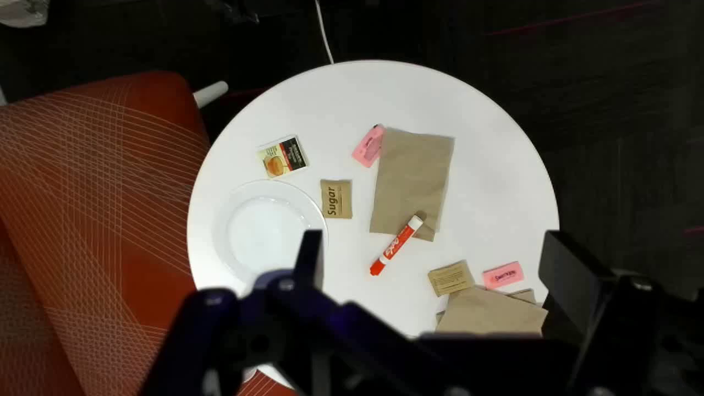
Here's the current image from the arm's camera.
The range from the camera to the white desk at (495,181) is 62 cm.
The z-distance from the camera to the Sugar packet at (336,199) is 63 cm.
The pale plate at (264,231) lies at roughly 65 cm from the camera.
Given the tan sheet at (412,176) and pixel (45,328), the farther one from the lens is pixel (45,328).
